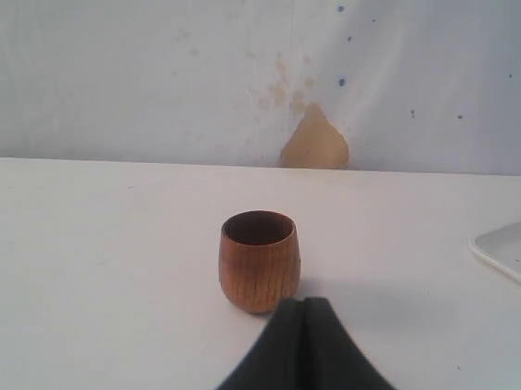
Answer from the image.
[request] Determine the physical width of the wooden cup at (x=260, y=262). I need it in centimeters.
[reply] 7.1
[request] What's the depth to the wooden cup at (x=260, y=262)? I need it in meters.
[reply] 0.376
